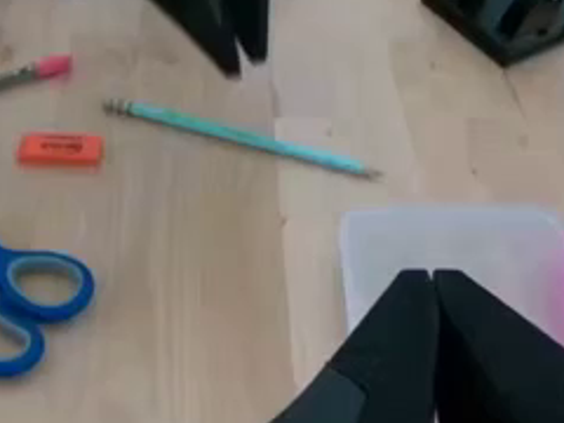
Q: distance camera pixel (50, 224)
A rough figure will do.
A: 44 centimeters from the camera.
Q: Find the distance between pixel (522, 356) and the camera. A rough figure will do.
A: About 8 centimeters from the camera.
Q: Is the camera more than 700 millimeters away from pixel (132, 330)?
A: no
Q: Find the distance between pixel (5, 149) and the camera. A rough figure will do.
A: Roughly 48 centimeters from the viewpoint.
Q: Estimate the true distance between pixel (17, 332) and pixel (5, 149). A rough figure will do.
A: About 14 centimeters apart.
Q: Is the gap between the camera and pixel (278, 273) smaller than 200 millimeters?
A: no
